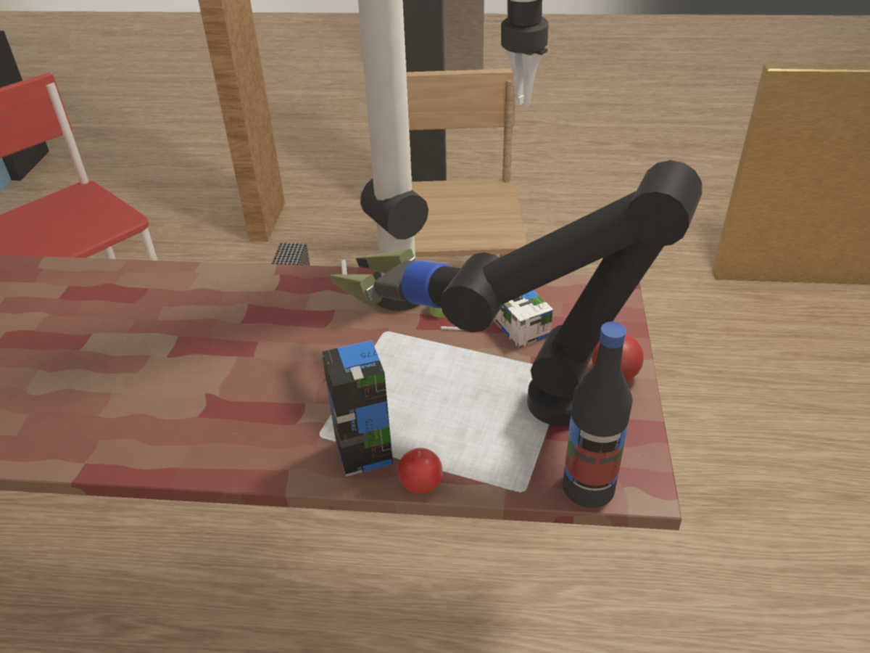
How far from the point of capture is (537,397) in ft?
4.082

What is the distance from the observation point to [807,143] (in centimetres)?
263.3

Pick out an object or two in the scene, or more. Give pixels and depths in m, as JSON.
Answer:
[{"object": "box", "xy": [359, 406], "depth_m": 1.094}]

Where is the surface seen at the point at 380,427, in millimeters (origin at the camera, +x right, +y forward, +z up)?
(-79, 1134, -145)

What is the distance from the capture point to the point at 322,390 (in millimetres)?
1318

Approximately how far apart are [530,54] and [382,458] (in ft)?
2.375

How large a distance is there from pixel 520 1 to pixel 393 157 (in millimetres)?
326

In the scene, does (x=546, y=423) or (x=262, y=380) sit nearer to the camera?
(x=546, y=423)

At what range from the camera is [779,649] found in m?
1.904

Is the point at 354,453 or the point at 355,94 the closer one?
the point at 354,453

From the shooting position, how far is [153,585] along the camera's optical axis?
6.818 feet

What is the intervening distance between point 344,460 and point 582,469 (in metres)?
0.342

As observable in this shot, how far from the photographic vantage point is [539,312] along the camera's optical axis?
1.360 meters

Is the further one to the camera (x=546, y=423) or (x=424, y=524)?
(x=424, y=524)

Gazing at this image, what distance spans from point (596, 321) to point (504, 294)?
0.152 meters

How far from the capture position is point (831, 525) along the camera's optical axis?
2.168 meters

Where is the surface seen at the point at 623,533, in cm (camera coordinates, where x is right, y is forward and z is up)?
(51.7, 216.5, -56.7)

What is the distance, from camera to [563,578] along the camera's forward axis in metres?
2.064
